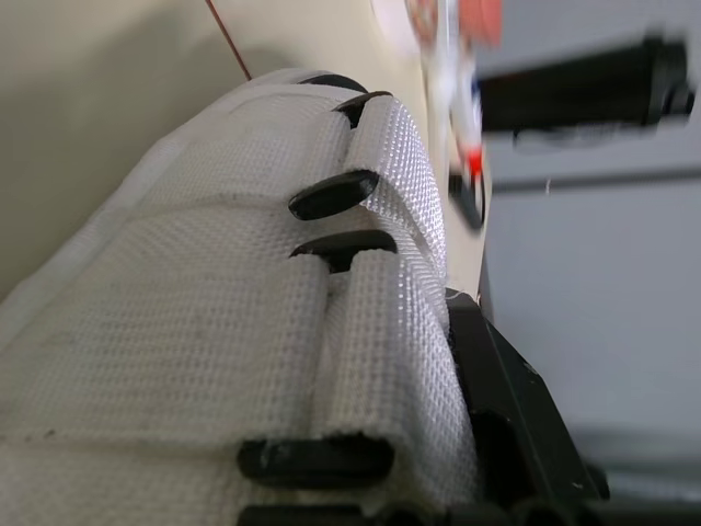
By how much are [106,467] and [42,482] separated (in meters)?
0.010

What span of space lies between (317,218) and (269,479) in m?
0.040

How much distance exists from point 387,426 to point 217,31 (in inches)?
6.78

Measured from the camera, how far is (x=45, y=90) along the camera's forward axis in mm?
108

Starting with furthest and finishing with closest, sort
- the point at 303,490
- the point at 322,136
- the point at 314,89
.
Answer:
the point at 314,89 → the point at 322,136 → the point at 303,490

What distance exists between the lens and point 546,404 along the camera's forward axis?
6.7 cm

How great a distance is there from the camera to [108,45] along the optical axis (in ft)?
0.410

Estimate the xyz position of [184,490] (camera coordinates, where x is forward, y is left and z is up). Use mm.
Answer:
(65, 26, -34)

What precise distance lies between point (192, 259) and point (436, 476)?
2.04 inches

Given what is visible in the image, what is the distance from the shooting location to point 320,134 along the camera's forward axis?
0.284 ft

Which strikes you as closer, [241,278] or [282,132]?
[241,278]

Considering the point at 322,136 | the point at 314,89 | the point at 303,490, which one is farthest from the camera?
the point at 314,89

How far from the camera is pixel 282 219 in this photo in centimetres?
7.5

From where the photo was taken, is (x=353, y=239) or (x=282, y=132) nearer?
(x=353, y=239)

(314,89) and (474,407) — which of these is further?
(314,89)

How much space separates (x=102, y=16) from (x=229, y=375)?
118mm

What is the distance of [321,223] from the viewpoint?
7.2 centimetres

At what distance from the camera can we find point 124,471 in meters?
0.068

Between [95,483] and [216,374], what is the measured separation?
25mm

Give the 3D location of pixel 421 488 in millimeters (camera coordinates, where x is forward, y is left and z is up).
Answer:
(60, -10, -31)

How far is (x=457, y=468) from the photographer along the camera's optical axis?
0.214 feet

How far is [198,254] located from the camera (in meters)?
0.073

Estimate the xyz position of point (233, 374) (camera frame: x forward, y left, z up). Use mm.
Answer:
(69, 19, -17)
